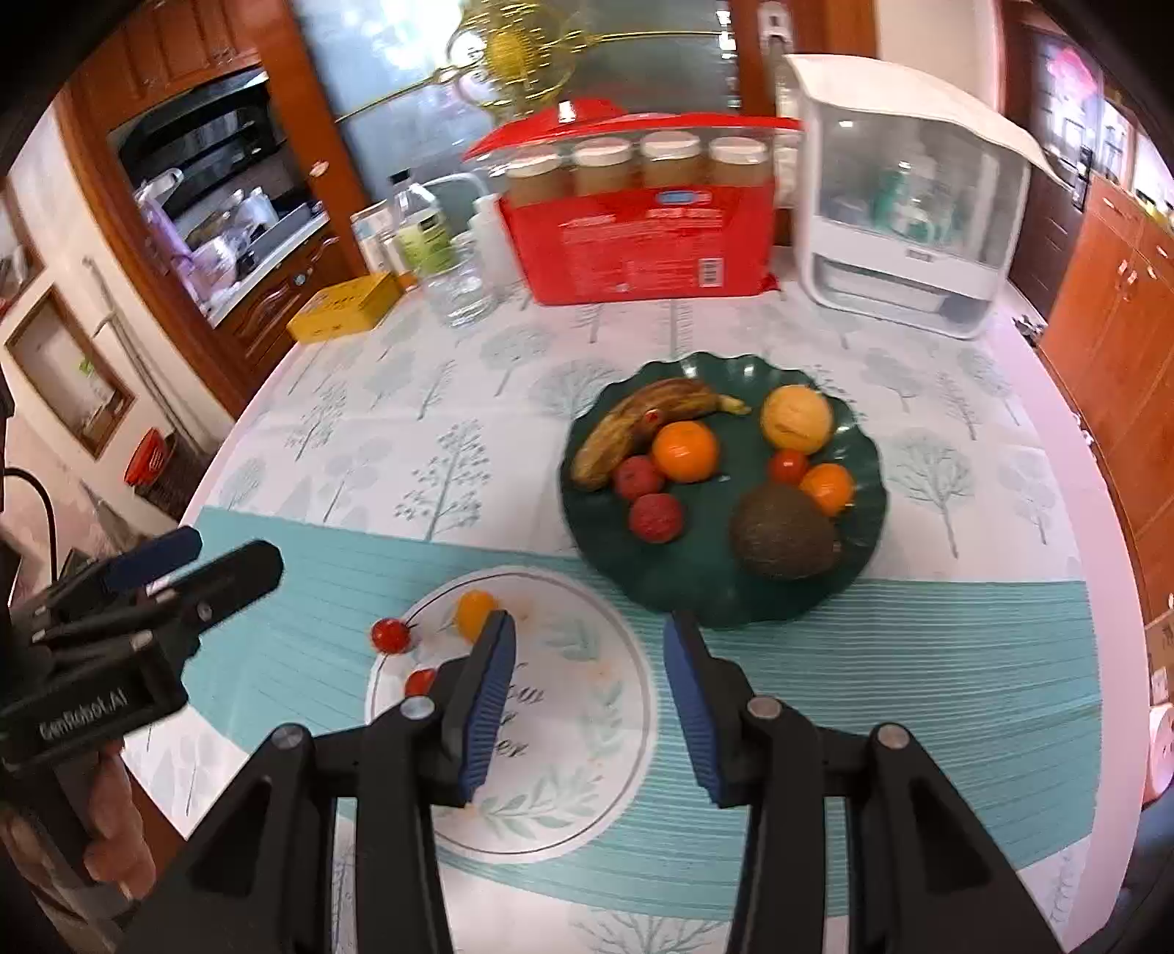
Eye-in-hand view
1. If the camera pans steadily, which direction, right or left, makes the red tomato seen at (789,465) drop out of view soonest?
Left.
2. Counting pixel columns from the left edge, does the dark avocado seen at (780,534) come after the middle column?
Yes.
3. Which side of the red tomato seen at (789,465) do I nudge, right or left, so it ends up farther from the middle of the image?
Left.
